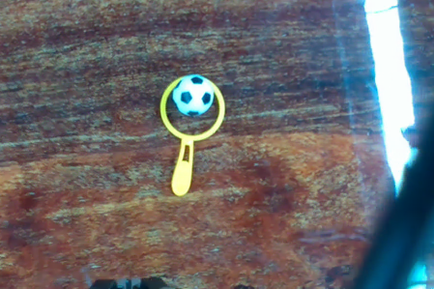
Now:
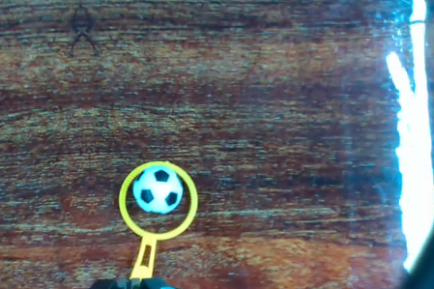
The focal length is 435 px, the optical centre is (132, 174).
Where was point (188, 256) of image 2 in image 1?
[220, 153]
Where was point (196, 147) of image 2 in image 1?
[220, 63]
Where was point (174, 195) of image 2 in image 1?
[208, 95]
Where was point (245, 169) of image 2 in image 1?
[261, 78]
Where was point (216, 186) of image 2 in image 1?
[238, 94]
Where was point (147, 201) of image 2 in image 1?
[186, 101]
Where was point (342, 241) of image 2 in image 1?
[345, 131]
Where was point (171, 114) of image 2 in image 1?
[197, 38]
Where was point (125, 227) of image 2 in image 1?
[166, 133]
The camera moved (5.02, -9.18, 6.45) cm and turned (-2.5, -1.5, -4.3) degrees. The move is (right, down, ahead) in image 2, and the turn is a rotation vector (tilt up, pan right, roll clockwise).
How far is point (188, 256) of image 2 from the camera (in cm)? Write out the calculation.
Same point in image 1: (220, 153)
Lens distortion: small
Corrected for the turn = (220, 153) rotated by (2.5, 1.5, 4.3) degrees = (234, 141)
Parallax in y = 141 − 256 = -115 px
Pixels from centre = 141 − 174 = -33 px
Depth = (focal length × move down − pixels from centre × move ahead) / parallax = (435 × (-9.18) − (-33) × 6.45) / (-115) = (-3993.3 − (-212.85)) / (-115) = -3780.45 / (-115) = 32.9 cm
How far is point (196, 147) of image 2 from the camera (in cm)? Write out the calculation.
Same point in image 1: (220, 63)
Lens distortion: small
Corrected for the turn = (220, 63) rotated by (2.5, 1.5, 4.3) degrees = (242, 49)
Parallax in y = 49 − 147 = -98 px
Pixels from centre = 49 − 174 = -125 px
Depth = (focal length × move down − pixels from centre × move ahead) / parallax = (435 × (-9.18) − (-125) × 6.45) / (-98) = (-3993.3 − (-806.25)) / (-98) = -3187.05 / (-98) = 32.5 cm
